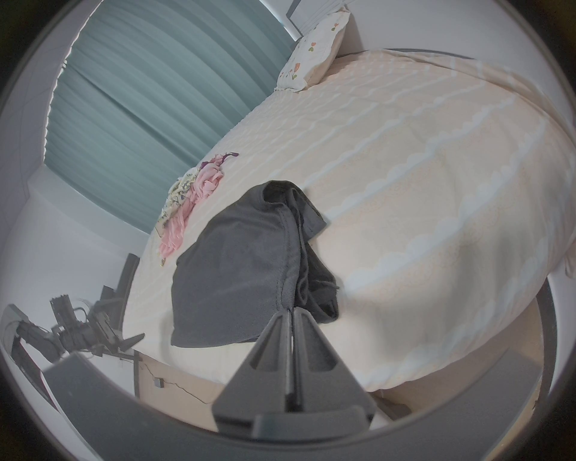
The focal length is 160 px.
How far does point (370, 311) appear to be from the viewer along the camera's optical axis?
0.102 meters

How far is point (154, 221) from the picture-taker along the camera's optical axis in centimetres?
201.0

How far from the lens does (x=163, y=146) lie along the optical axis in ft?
4.170

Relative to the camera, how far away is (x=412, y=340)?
0.075 metres

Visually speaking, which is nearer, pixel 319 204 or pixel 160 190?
pixel 319 204

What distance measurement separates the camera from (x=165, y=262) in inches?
19.05

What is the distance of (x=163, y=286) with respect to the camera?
39.9 centimetres

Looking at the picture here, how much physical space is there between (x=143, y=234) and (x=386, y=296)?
3.215 m

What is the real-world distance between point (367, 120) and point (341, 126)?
0.048 m

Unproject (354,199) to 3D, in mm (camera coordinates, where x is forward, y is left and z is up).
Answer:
(157, -72, 34)

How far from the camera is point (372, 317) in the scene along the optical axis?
99 millimetres

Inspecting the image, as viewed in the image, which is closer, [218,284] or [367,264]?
[367,264]

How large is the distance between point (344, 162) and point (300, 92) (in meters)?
0.527

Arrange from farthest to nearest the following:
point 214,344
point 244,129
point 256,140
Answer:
point 244,129, point 256,140, point 214,344

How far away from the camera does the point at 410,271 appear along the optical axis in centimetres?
9.7

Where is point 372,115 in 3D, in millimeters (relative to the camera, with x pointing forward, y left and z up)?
(201, -141, 191)

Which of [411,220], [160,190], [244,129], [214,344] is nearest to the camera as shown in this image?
[411,220]

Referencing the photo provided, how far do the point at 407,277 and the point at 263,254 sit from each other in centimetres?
13.5

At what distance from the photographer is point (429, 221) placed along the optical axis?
0.331ft

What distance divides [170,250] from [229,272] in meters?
0.436

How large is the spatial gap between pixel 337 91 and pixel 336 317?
1.624ft

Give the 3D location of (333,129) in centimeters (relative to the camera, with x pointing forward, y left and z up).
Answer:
(24.2, -8.2, 18.1)
